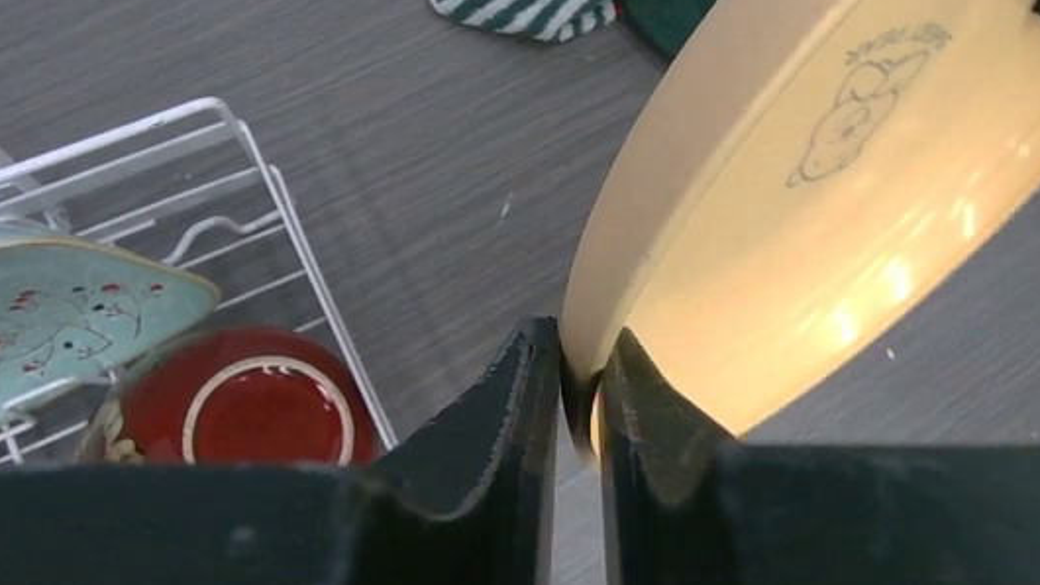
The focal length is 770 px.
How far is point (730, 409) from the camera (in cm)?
21.2
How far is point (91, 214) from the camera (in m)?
0.41
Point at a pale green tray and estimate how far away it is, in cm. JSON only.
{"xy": [61, 324], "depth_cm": 30.0}
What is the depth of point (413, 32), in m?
0.47
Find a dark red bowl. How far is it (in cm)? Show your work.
Pixel: (238, 403)
Edge pixels: (112, 395), (360, 395)
Span in pixels = 360 - 112 = 248 px
True span ~ 8.8 cm
Depth = focal length * true span / span in pixels = 770 * 8.8 / 248 = 27.3 cm
